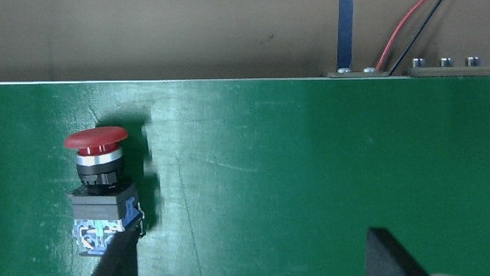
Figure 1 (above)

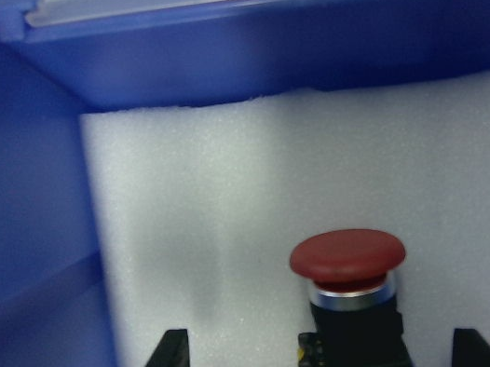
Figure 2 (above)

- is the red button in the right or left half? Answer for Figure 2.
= right
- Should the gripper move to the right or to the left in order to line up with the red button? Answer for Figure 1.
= left
